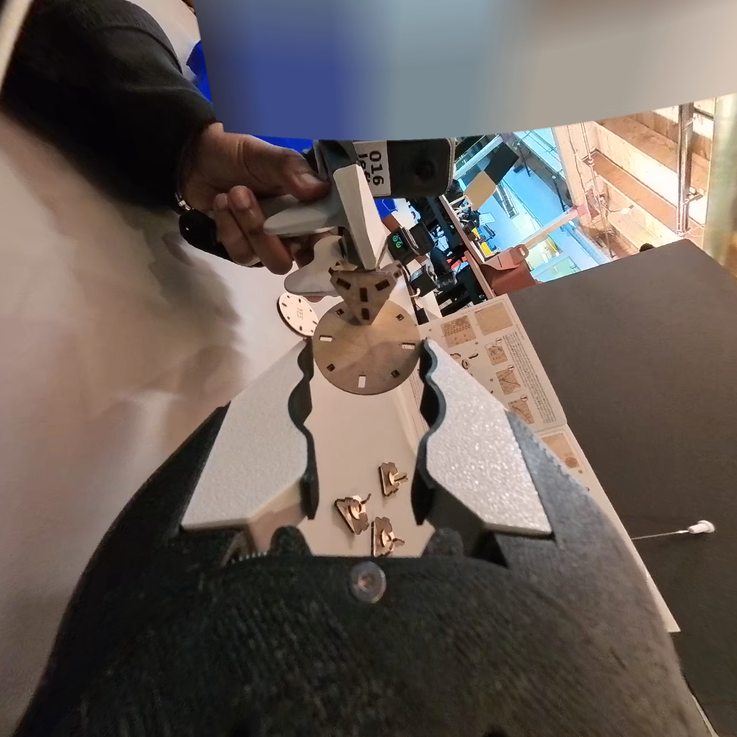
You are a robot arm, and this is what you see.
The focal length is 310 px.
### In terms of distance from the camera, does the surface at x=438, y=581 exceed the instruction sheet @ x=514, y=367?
nope

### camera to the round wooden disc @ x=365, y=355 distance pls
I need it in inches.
5.8 inches

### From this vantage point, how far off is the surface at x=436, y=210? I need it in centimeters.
283.2 centimeters

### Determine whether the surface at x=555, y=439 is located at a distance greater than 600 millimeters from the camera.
nope

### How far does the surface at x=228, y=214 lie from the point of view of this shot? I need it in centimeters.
20.6 centimeters

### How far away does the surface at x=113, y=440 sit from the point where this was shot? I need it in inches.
6.1 inches

